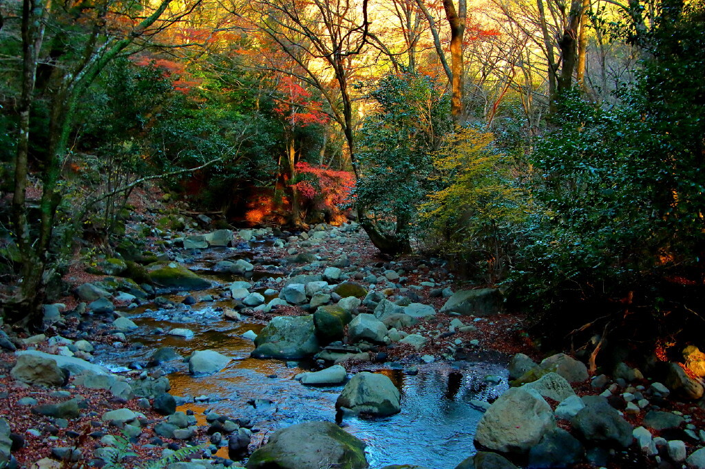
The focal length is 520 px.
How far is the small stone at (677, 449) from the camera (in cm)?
440.8
